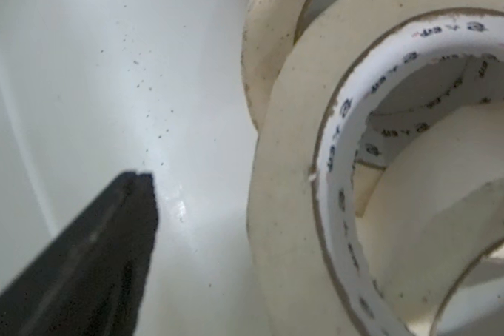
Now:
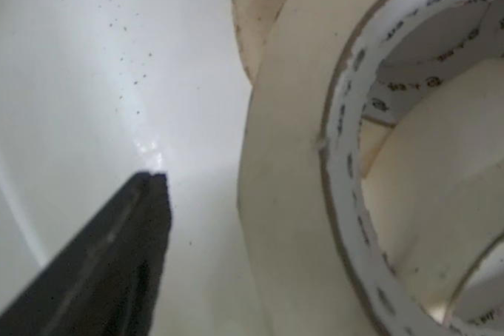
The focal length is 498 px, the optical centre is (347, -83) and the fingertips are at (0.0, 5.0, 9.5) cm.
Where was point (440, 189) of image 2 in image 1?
[420, 222]
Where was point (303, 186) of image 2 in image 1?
[297, 210]
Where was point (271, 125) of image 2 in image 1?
[273, 162]
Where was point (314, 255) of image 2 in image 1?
[306, 266]
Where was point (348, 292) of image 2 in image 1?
[332, 294]
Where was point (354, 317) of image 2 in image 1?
[336, 313]
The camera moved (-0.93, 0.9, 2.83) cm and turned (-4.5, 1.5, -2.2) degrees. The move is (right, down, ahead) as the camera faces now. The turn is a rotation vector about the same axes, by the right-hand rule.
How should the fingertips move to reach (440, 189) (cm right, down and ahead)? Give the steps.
In image 1: (420, 222)
Lens distortion: small
Corrected for the turn = (420, 222) rotated by (4.5, -1.5, 2.2) degrees = (393, 172)
Shift in x = 393 - 440 = -47 px
Pixels from centre = 393 - 347 = 46 px
Depth = (focal length · move right - pixels from centre · move ahead) / shift = (498 · (-0.93) - 46 · 2.83) / (-47) = (-463.14 - 130.18) / (-47) = -593.32 / (-47) = 12.6 cm
Right of the camera ≈ 2.4 cm
Down from the camera ≈ 6.5 cm
Offset = (right, down, depth) - fingertips = (2.4, 6.5, 12.6) - (0.0, 5.0, 9.5) = (2.4, 1.5, 3.1) cm
Would closing now pinch that exact spot? no
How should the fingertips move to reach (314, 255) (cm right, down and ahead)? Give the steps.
In image 1: (306, 266)
Lens distortion: small, but non-square pixels can throw off triangulation
Depth ≈ 9.3 cm
Right of the camera ≈ -0.6 cm
Down from the camera ≈ 5.9 cm
Offset = (right, down, depth) - fingertips = (-0.6, 5.9, 9.3) - (0.0, 5.0, 9.5) = (-0.6, 0.9, -0.2) cm
Would closing now pinch that exact spot? yes
